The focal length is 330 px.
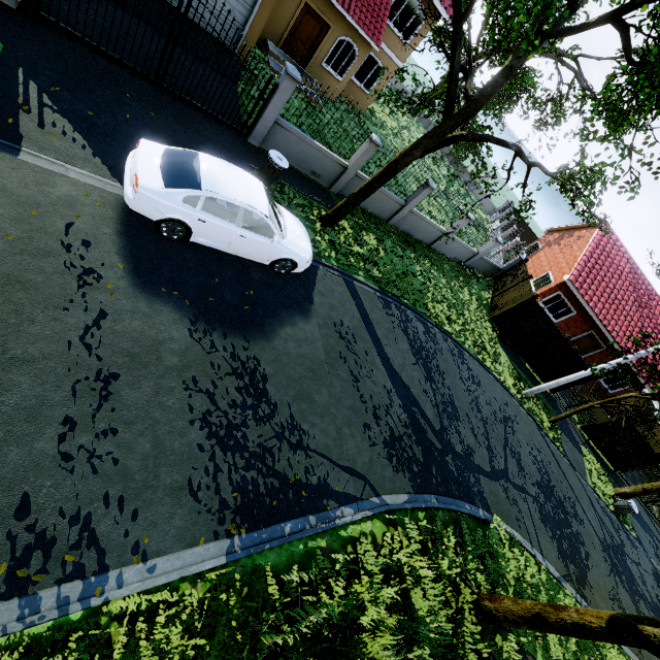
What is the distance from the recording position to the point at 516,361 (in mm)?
18438

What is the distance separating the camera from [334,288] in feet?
33.8

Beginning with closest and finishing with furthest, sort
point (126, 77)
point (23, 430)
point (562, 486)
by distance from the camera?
point (23, 430), point (126, 77), point (562, 486)

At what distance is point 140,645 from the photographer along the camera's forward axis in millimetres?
3938

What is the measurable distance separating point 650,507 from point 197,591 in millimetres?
30285

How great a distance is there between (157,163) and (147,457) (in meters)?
5.37

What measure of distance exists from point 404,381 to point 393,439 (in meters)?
2.21

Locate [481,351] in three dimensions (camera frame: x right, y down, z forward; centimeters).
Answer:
(716, 100, 1563)

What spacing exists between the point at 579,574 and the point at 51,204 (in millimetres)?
18565

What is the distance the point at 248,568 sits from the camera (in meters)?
5.11

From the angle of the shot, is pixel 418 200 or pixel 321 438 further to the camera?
pixel 418 200

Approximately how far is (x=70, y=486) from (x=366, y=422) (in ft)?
19.4

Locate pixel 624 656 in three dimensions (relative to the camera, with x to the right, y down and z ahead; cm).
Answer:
(985, 1092, 1104)

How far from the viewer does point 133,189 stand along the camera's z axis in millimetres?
6109

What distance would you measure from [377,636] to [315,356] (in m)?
5.50

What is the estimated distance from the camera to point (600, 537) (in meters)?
14.6

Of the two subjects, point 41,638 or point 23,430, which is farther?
point 23,430

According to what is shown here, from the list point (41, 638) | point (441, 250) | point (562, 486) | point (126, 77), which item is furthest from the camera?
point (441, 250)

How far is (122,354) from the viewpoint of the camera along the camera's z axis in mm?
5352

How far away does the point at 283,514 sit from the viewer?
5.86 meters

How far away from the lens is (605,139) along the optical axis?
7.73 m

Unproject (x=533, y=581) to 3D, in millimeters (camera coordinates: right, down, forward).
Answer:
(6022, 7425, 9758)

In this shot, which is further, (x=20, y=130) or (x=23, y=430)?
(x=20, y=130)
